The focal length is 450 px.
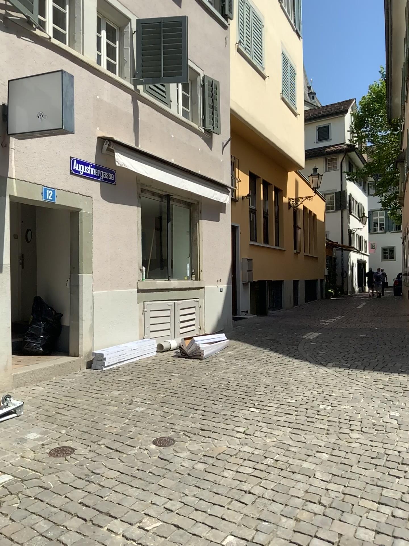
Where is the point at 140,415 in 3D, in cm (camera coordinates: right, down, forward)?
(-59, 132, 415)

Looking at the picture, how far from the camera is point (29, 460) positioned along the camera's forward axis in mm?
3174

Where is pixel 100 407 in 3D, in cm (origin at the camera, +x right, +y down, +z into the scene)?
(-102, 131, 440)

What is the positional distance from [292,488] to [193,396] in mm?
1930

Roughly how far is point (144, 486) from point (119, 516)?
1.15 ft

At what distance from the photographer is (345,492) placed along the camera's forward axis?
9.32 feet

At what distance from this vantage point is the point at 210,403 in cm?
449

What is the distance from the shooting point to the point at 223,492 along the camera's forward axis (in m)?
2.81

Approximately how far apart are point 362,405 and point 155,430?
6.97 feet

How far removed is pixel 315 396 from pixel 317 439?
1.11 metres

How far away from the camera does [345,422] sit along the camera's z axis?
409 cm

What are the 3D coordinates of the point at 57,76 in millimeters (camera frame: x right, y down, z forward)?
(-1501, -1974, 4617)

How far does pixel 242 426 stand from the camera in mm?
3900

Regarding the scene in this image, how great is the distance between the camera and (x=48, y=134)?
460 cm

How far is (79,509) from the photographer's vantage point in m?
2.57

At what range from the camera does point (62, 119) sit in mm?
4598
